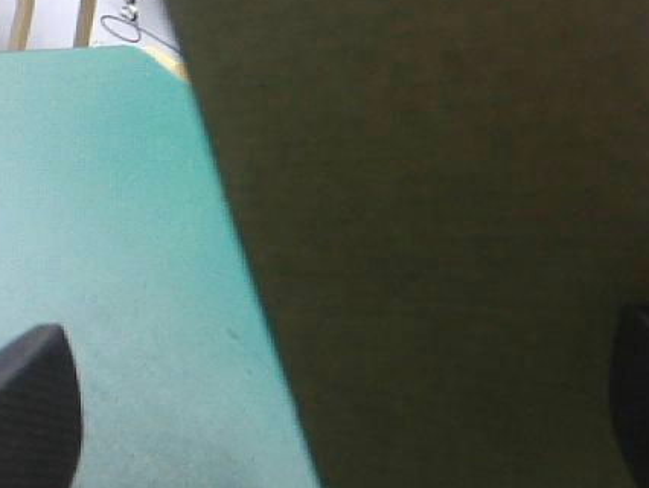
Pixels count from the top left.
Query: distance camera point (92, 279)
Measure in cm.
Result: About 54.0 cm from the camera.
Query: distance camera point (591, 89)
Measure in cm.
Result: About 11.0 cm from the camera.
Query: distance camera point (247, 378)
Measure in cm.
Result: About 55.4 cm from the camera.
Query: distance camera point (626, 182)
Measure in cm.
Result: About 11.4 cm from the camera.
Query: distance camera point (81, 186)
Measure in cm.
Result: About 61.7 cm from the camera.
Query: distance camera point (569, 351)
Measure in cm.
Result: About 13.0 cm from the camera.
Query: What distance is there between point (591, 89) and point (81, 186)? Measure in cm.
Result: Straight line: 56.0 cm.
Query: what depth is point (518, 449) at
Measure in cm.
Result: Roughly 14.4 cm from the viewpoint.
